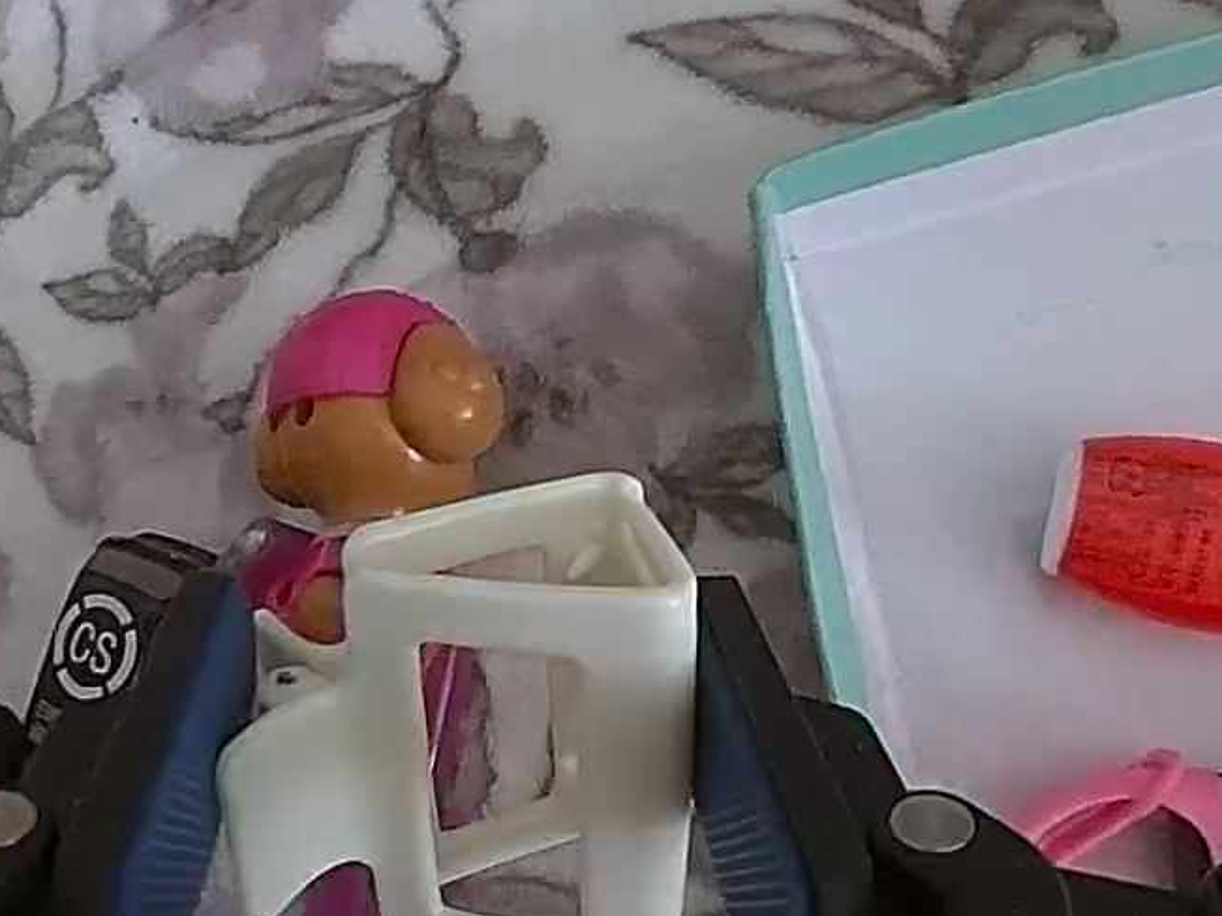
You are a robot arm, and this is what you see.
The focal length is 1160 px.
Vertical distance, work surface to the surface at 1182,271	0.0 centimeters.
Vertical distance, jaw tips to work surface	6.4 centimeters.
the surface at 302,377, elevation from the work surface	3.6 centimeters.
